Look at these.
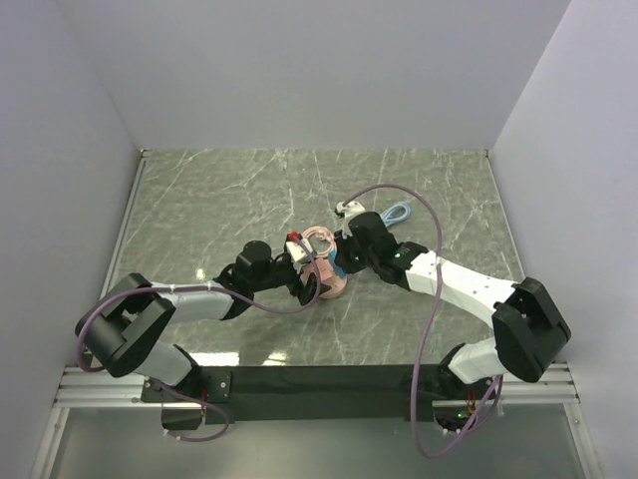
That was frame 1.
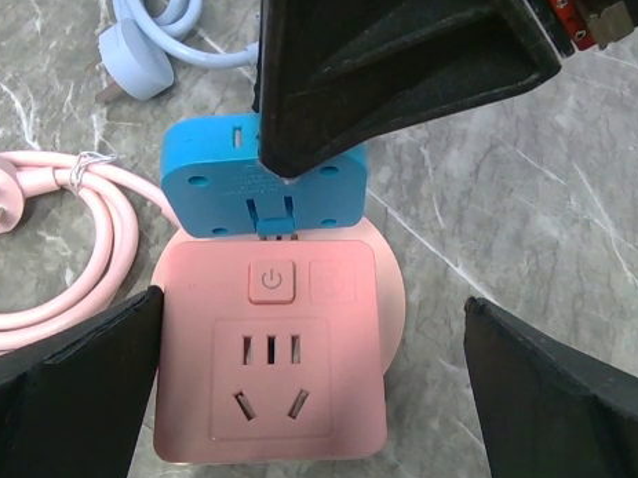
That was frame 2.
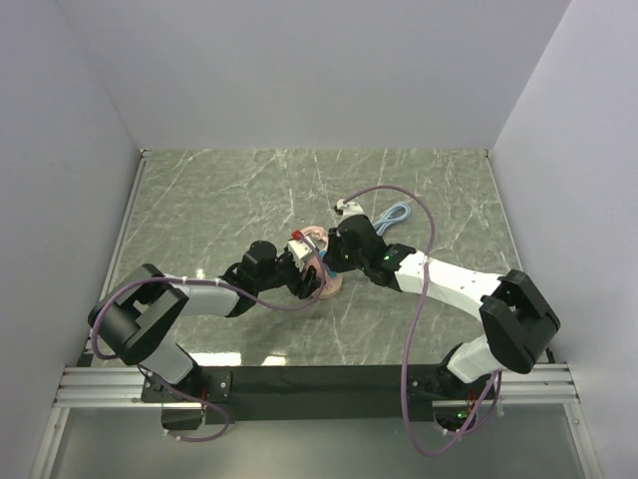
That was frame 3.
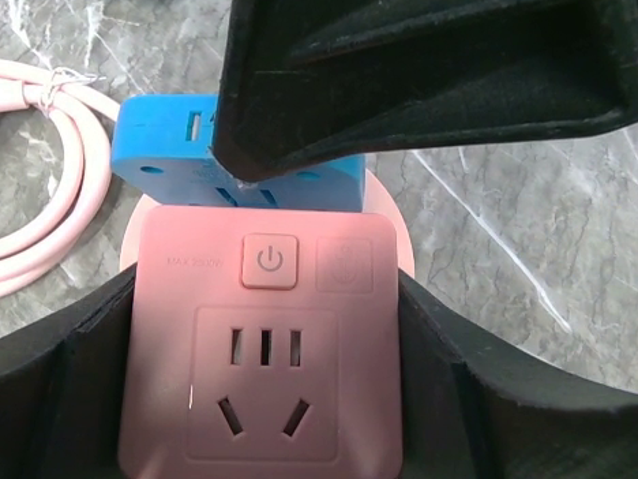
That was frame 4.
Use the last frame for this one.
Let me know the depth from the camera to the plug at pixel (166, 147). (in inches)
4.8 inches
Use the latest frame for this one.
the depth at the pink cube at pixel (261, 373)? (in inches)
4.5 inches
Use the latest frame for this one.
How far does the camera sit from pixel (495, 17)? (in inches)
2.8 inches
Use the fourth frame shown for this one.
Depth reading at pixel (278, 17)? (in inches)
3.3 inches
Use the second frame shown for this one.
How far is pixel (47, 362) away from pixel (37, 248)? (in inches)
6.8 inches
